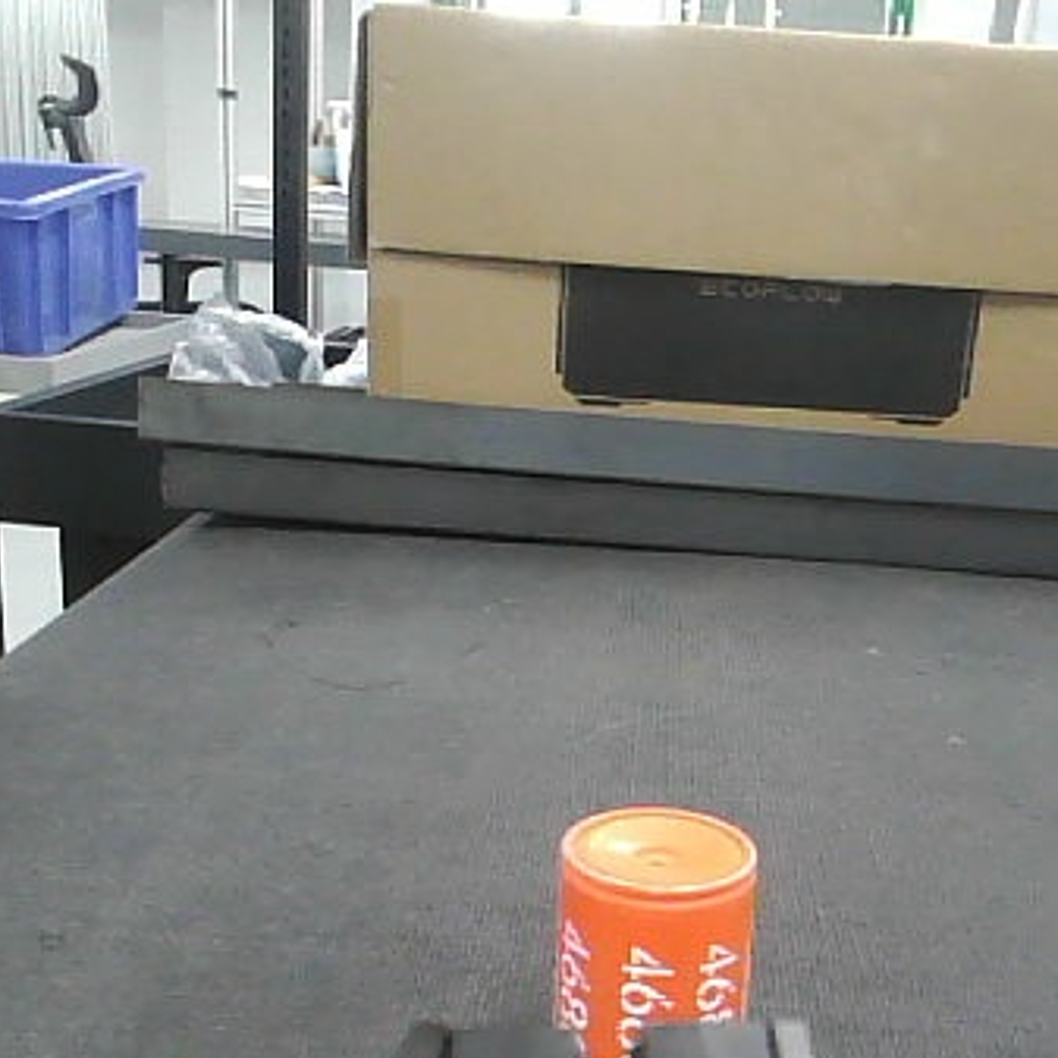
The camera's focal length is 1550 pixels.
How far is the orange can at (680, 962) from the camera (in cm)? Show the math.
Real span: about 4.4 cm
Endpoints: (556, 959), (751, 965)
Apparent span = sqrt((751 - 556)^2 + (965 - 959)^2) = 195 px
Depth = focal length * real span / apparent span = 1550 * 4.4 / 195 = 35.0 cm
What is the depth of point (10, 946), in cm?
45.5
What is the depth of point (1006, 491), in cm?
88.6
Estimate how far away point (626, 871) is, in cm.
34.2
